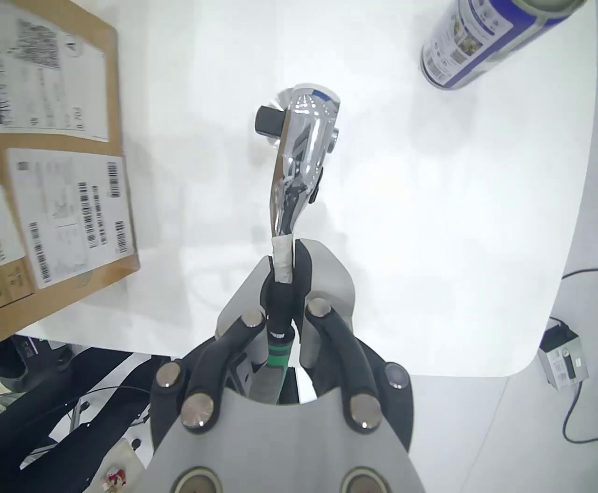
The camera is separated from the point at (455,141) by 16.7 cm.
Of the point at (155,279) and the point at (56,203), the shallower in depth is the point at (56,203).
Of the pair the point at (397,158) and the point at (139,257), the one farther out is the point at (139,257).
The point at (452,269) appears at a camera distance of 19.8 cm.
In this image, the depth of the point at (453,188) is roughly 17.8 cm.
